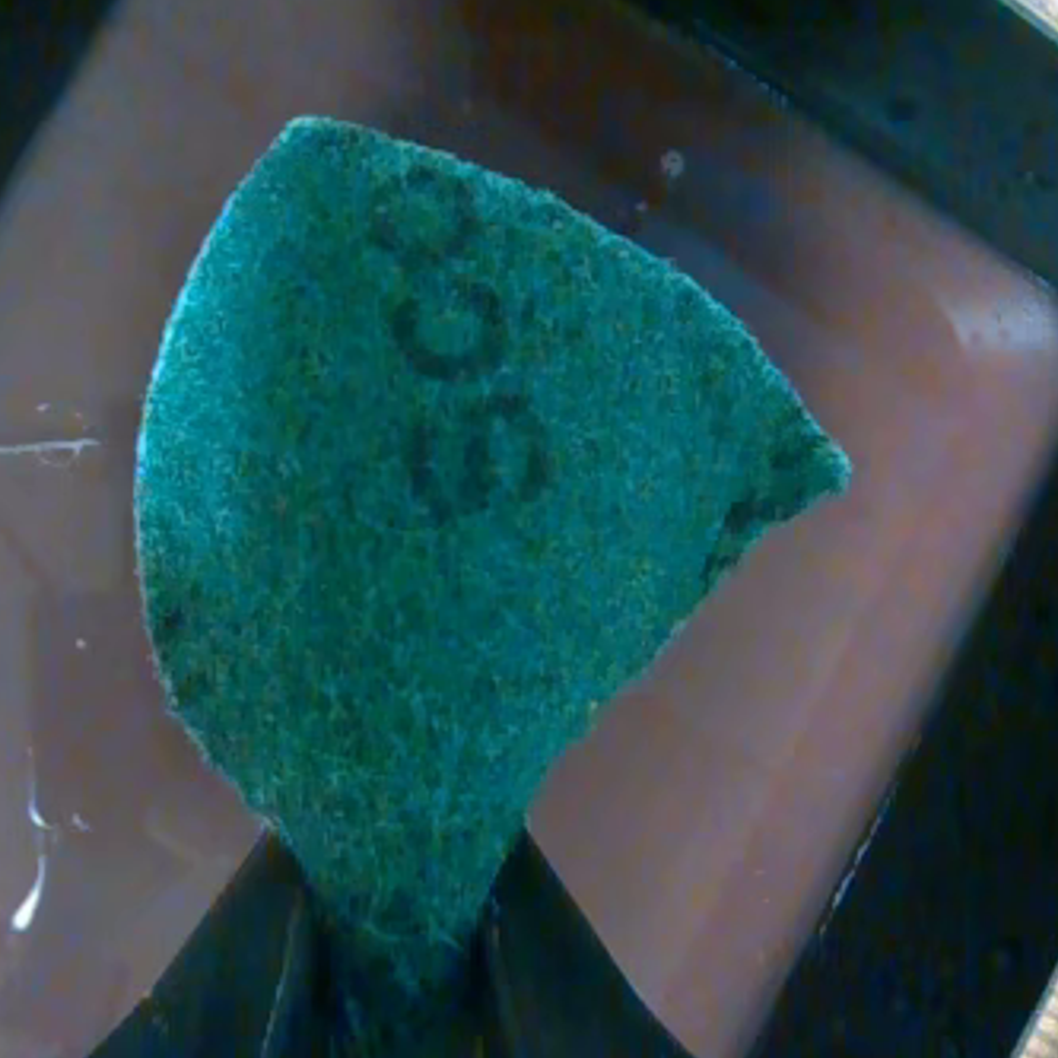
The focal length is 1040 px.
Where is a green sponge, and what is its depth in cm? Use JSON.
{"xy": [484, 440], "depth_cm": 7.6}
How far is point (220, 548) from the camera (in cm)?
7.7
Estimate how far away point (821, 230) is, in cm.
17.3
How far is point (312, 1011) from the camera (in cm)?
7.3
